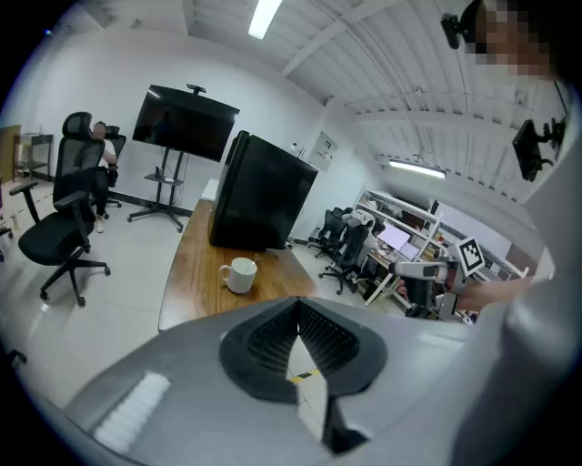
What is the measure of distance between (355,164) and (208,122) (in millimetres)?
2828

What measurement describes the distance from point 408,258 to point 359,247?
93.3 cm

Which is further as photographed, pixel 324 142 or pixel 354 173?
pixel 354 173

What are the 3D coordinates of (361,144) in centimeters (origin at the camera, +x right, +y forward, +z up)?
(153.5, 261.6, 195.1)

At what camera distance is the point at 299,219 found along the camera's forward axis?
2634 mm

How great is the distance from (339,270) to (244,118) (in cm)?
287.8

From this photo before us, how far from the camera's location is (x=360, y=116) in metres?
1.99

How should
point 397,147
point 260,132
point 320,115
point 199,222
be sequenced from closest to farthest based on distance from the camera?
point 199,222 → point 260,132 → point 320,115 → point 397,147

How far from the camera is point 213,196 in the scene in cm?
104.6

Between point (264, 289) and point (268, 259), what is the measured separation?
0.20 m

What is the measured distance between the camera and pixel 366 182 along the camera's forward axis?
324.8cm

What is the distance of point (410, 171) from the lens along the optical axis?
113.42 inches

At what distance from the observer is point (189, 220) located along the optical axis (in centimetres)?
62.6

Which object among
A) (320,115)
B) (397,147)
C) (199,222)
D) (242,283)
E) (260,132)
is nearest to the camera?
(242,283)

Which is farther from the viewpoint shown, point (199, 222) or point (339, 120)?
point (339, 120)

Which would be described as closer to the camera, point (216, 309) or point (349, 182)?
point (216, 309)

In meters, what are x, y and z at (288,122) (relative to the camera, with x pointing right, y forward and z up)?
(-0.073, 1.848, 1.718)

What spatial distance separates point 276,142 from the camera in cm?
192.5

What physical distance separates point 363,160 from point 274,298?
350.4cm

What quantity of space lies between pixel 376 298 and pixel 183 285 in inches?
106.86

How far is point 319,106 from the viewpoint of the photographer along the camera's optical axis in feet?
6.27

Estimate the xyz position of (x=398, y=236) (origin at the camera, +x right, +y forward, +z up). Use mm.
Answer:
(1925, 2154, -101)

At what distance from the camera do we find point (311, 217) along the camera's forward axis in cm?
274.6
